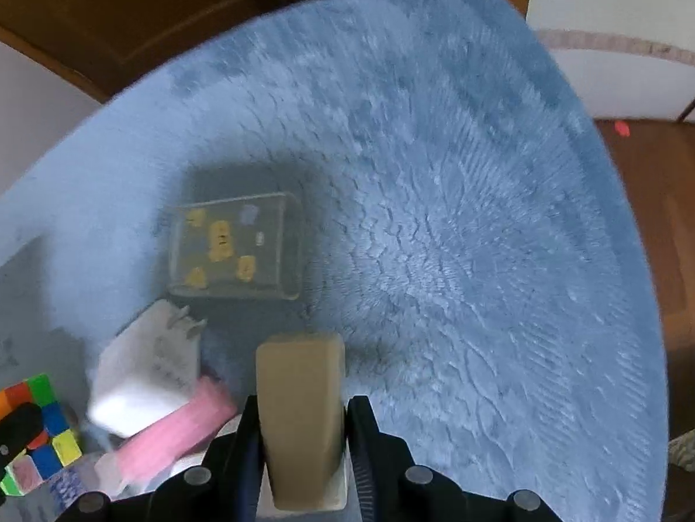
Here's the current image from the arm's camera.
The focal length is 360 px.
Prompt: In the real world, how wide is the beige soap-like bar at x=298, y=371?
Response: 2.5 cm.

